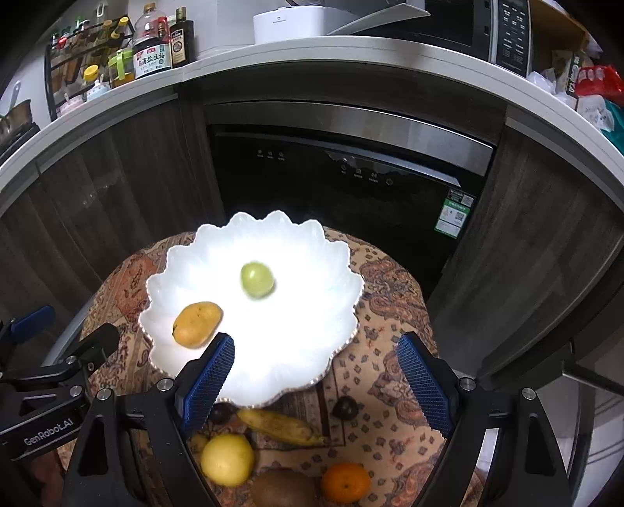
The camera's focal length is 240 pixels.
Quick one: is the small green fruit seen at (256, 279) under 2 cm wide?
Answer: No.
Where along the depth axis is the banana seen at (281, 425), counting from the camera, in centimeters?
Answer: 20.6 cm.
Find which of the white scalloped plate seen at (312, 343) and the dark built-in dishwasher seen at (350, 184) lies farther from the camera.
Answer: The dark built-in dishwasher.
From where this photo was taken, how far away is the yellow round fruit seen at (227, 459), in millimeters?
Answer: 160 mm.
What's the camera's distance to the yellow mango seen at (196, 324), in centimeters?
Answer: 26.8 cm.
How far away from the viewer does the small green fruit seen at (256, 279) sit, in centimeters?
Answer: 30.3 cm.
